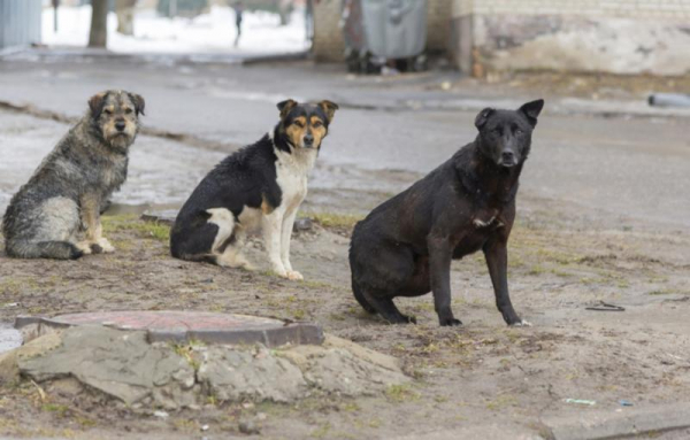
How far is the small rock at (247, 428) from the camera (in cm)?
1135.2
